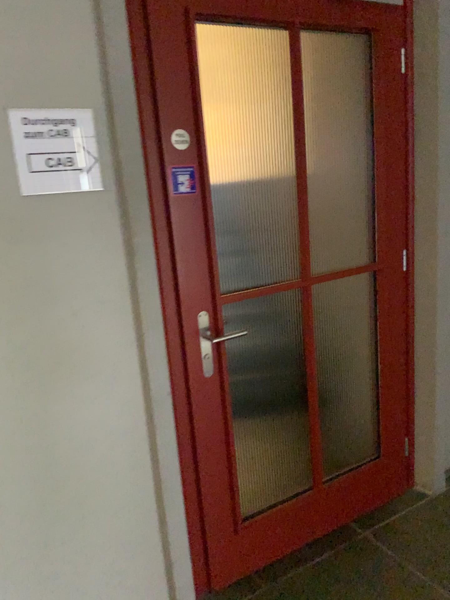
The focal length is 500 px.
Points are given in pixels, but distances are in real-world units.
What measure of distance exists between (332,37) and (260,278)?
1.17 metres

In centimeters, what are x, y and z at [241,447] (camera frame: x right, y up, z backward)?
(6, -57, -183)

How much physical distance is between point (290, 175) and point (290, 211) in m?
0.12

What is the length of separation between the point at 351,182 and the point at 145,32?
1192 mm

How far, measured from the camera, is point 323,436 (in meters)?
2.60

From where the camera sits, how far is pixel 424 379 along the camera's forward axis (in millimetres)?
2230

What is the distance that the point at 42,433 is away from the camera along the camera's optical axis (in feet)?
4.57

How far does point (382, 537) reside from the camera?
2057 mm

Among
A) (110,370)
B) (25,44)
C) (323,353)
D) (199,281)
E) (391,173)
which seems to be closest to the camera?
(25,44)

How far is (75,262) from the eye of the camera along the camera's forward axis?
1.37 meters

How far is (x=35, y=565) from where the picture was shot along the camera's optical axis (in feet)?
4.74

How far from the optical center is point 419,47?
6.30ft

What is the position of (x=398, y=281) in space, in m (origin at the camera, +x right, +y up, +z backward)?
(0.75, 0.05, -2.12)

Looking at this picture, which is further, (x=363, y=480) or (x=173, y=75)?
(x=363, y=480)

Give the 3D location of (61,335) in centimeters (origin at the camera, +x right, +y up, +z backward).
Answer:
(-45, -12, -138)

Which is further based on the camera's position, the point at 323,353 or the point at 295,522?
the point at 323,353

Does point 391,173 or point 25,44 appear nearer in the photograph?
point 25,44

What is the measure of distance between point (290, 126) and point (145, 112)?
0.54 metres

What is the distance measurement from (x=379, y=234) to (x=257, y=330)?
0.69m

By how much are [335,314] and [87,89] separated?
1.60m

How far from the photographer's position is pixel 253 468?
187 cm

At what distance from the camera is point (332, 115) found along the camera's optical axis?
2227 millimetres

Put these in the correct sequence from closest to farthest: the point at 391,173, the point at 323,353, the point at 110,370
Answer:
the point at 110,370 < the point at 391,173 < the point at 323,353
